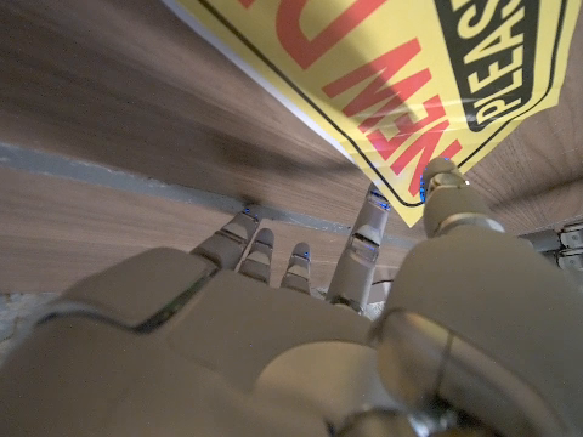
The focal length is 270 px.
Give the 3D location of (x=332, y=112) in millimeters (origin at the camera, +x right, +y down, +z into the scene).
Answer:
(19, -45, 124)

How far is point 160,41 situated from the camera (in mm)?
92

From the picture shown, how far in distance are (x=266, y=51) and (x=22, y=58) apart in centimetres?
7.5

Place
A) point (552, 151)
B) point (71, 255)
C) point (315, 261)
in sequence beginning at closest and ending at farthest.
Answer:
point (552, 151) < point (71, 255) < point (315, 261)

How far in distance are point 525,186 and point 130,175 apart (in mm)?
320

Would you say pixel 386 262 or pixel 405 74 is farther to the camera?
pixel 386 262

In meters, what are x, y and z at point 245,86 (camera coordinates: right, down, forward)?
(-0.017, -0.048, 0.110)

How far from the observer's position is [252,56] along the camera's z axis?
0.097m

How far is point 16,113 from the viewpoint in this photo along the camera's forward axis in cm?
11.1

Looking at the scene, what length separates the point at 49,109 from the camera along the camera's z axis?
111mm

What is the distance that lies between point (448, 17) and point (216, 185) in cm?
13.5

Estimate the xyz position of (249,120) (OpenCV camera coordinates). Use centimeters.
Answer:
(-1.8, -4.1, 12.6)

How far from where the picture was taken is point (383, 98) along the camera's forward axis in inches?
4.76

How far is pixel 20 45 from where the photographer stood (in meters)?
0.090

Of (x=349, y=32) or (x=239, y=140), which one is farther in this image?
(x=239, y=140)

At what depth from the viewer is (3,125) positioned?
0.379ft

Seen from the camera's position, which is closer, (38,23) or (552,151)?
(38,23)

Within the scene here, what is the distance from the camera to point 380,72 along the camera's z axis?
108mm

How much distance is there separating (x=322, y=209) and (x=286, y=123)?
0.337 feet

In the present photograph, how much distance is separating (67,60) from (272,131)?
0.074m

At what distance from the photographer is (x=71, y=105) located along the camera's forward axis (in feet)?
0.359

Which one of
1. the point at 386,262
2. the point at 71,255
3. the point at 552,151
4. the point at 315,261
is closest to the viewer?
the point at 552,151

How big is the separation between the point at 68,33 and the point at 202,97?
4.0cm
